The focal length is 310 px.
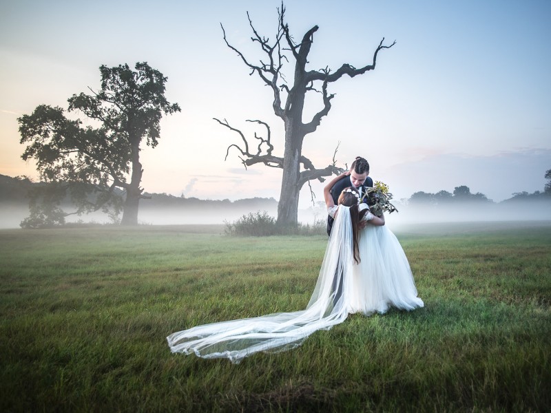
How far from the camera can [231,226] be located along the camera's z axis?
78.0 ft

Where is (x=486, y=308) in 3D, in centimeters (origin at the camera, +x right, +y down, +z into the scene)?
(334, 162, 484)

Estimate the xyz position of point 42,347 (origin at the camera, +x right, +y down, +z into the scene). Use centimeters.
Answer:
(-256, 155, 335)

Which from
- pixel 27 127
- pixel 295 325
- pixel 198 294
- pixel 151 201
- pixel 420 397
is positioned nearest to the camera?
pixel 420 397

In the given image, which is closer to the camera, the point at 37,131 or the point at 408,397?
the point at 408,397

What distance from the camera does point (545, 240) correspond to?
603 inches

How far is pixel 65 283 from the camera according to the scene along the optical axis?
7.46 meters

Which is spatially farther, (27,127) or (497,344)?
(27,127)

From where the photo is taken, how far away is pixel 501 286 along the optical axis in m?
6.36

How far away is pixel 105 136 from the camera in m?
27.1

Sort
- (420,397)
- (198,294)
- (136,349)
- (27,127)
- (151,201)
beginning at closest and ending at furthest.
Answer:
1. (420,397)
2. (136,349)
3. (198,294)
4. (27,127)
5. (151,201)

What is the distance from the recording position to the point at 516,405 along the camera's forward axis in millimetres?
2258

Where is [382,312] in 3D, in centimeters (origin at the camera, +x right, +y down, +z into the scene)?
(162, 160, 462)

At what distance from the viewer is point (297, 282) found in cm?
700

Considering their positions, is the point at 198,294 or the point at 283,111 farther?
the point at 283,111

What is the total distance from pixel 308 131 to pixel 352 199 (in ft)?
67.3

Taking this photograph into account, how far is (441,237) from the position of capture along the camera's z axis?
66.7 ft

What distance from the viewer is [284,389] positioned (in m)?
2.51

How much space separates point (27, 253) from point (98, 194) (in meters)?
18.4

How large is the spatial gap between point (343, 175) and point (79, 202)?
2839cm

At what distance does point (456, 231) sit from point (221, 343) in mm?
28189

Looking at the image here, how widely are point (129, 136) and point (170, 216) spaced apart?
57.1 feet

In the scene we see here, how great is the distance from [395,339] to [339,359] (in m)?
1.01
